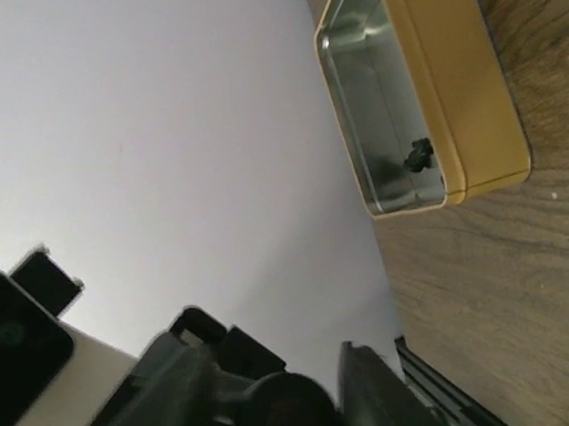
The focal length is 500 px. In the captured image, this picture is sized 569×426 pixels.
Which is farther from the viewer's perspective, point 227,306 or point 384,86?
point 227,306

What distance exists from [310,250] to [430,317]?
0.702ft

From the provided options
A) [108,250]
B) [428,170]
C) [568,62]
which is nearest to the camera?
[568,62]

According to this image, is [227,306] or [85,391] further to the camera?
[227,306]

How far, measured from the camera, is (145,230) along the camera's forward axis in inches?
27.40

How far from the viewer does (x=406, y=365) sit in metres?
0.724

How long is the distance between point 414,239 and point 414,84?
0.273 m

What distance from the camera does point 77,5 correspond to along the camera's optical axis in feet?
2.216

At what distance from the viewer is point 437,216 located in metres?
0.466

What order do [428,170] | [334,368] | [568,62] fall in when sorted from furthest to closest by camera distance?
[334,368] → [428,170] → [568,62]

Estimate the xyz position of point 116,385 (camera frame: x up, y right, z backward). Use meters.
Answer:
(-0.057, -0.056, -0.166)

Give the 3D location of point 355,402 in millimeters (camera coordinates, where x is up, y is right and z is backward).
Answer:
(-31, 12, -84)

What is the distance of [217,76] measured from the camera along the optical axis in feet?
2.311

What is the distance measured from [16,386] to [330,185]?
1.970ft

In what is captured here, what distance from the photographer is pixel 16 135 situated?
0.668m

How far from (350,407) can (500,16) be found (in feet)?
0.916

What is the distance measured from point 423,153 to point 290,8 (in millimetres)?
396

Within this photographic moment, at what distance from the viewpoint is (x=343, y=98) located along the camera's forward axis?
0.476 metres

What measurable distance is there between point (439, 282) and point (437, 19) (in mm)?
286

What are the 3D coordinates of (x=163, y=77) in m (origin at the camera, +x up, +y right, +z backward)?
(0.191, -0.170, -0.694)

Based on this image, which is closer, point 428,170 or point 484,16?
point 484,16

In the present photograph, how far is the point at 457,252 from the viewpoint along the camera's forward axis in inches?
17.65

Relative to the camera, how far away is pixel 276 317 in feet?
2.377
